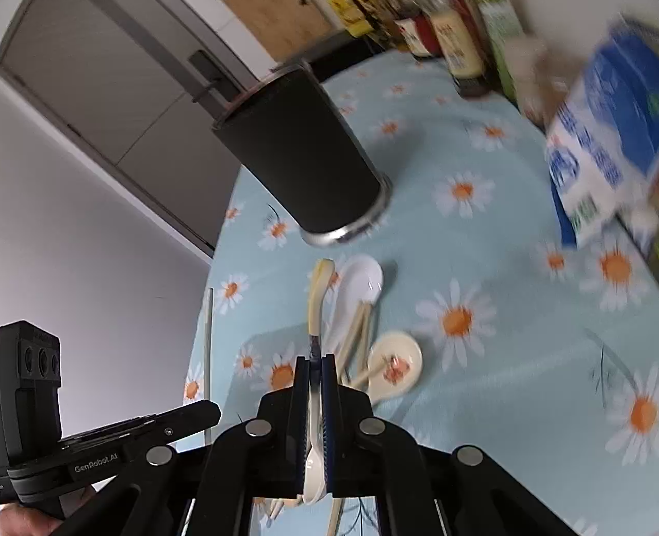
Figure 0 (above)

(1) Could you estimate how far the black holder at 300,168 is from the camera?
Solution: From where the picture was taken, the black holder at 300,168 is about 10.5in away.
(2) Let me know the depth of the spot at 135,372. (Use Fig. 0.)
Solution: The spot at 135,372 appears at a camera distance of 48.4in.
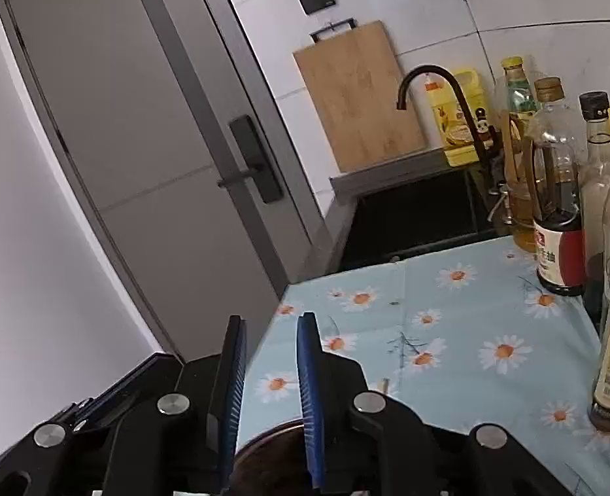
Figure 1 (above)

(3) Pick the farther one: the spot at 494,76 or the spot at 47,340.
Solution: Comparing the spot at 47,340 and the spot at 494,76, the more distant object is the spot at 47,340.
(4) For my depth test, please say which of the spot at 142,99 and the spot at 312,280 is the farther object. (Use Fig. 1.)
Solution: Of the spot at 142,99 and the spot at 312,280, the more remote from the camera is the spot at 142,99.
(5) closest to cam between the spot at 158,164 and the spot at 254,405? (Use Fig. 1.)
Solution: Between the spot at 158,164 and the spot at 254,405, the one closer to the camera is the spot at 254,405.
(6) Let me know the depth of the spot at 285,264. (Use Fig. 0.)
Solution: Looking through the camera, the spot at 285,264 is about 14.1in away.
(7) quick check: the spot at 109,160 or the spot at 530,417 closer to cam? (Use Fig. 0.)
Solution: In the depth comparison of the spot at 109,160 and the spot at 530,417, the closer one is the spot at 530,417.
